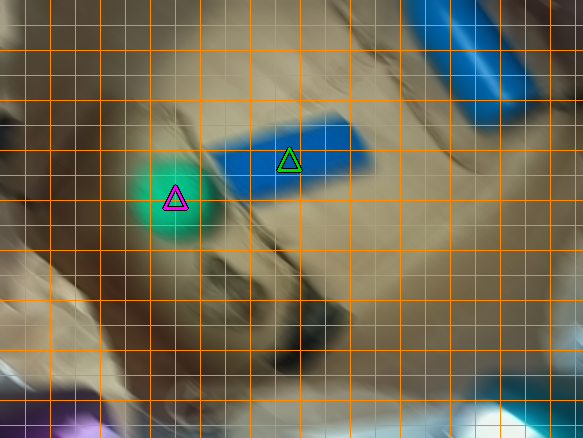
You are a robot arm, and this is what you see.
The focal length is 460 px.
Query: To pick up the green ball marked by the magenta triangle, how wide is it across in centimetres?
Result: 3.9
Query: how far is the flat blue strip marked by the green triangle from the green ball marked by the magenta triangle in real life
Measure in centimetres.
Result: 5.7
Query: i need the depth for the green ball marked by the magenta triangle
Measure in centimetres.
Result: 21.3
